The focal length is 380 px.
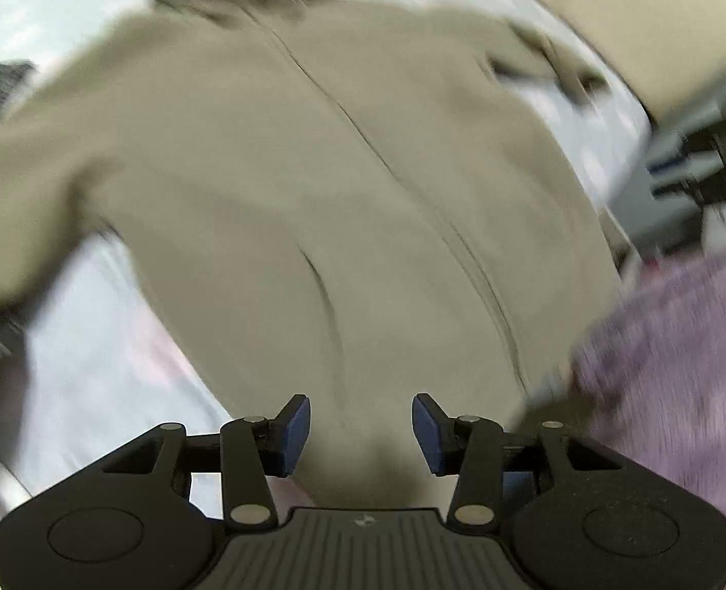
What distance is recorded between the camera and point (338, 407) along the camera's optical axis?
27.0 centimetres

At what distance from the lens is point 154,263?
262mm

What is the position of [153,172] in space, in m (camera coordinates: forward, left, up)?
(0.277, 0.178, 0.107)

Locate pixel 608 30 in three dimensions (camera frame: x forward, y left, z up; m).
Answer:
(0.701, -0.687, 0.758)

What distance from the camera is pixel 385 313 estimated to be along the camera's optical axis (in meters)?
0.302

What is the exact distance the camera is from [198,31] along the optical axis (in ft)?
1.111

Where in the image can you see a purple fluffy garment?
(678,369)

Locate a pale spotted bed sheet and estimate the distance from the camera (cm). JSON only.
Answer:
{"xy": [96, 340], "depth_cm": 24.1}

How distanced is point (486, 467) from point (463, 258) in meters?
0.285

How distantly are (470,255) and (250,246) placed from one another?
0.650 feet

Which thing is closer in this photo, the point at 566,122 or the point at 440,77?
the point at 440,77

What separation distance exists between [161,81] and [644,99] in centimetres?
115.5

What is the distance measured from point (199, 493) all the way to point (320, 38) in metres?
0.492

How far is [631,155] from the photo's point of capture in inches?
24.25

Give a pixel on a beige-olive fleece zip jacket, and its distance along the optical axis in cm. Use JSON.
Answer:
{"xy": [311, 200], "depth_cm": 30.9}

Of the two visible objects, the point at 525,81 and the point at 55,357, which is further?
the point at 525,81

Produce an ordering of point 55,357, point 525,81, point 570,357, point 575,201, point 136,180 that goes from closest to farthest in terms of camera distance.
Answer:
point 55,357, point 136,180, point 570,357, point 575,201, point 525,81

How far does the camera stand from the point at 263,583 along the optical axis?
4.2 centimetres

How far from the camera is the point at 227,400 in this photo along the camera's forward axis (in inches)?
9.66

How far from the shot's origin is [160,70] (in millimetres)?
311
